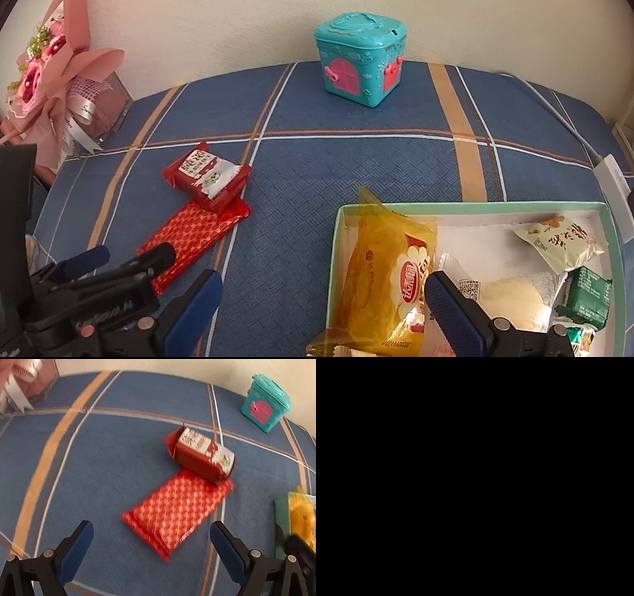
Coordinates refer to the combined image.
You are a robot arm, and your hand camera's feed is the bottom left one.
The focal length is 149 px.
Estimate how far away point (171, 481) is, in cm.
15.7
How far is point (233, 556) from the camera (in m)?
0.070
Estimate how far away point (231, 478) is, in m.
0.168
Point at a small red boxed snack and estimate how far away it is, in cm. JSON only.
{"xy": [202, 456], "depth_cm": 14.1}
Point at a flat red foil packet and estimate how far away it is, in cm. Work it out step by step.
Position in the image: (177, 512)
Opposite edges: (161, 486), (200, 524)
Span in the image = √((200 − 161)² + (524 − 486)²) = 54 px
Physical span ≈ 5.6 cm
Distance from the camera = focal length × physical span / span in the image = 149 × 5.6 / 54 = 15.5 cm
